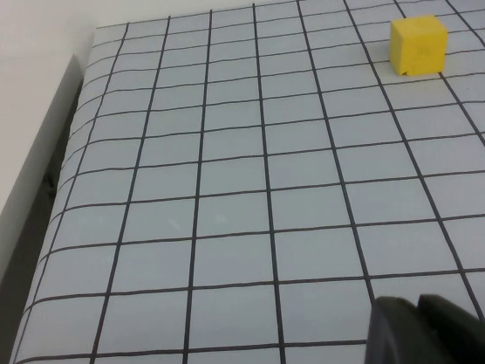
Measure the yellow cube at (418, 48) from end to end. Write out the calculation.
Physical size ≈ 4.8 cm
Edges: (418, 17), (418, 74)
Size in pixels = 74 - 17 = 57 px
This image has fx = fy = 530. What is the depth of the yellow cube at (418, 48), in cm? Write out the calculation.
Distance = focal length · physical size / size in pixels = 530 · 4.8 / 57 = 44.6 cm
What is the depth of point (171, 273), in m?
0.31
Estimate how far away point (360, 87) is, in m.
0.44
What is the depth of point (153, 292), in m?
0.30
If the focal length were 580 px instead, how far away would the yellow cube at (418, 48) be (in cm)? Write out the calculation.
Distance = focal length · physical size / size in pixels = 580 · 4.8 / 57 = 48.8 cm
